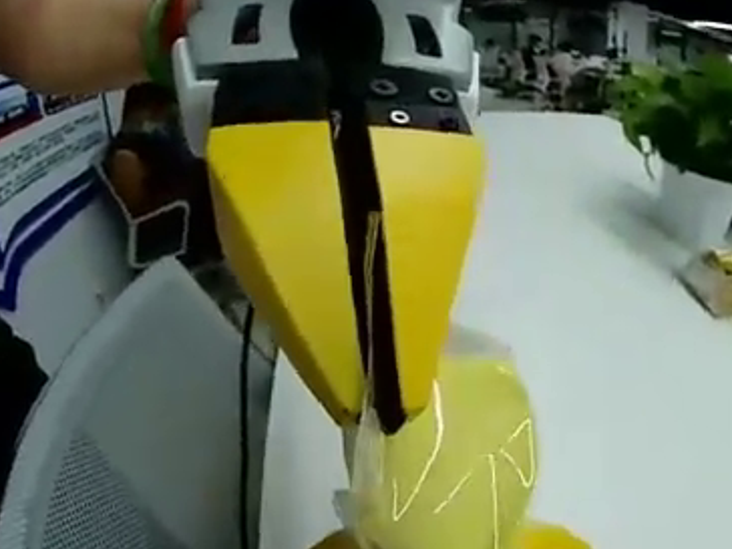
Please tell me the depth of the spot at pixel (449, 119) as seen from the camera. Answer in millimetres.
About 81 mm
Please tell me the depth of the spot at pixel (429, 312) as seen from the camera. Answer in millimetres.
About 60 mm
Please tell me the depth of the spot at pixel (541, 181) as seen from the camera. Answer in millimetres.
About 851 mm
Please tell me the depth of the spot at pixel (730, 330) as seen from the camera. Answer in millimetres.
About 373 mm
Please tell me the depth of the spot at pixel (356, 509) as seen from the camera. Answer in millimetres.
About 66 mm
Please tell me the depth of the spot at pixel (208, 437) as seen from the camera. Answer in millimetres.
About 317 mm
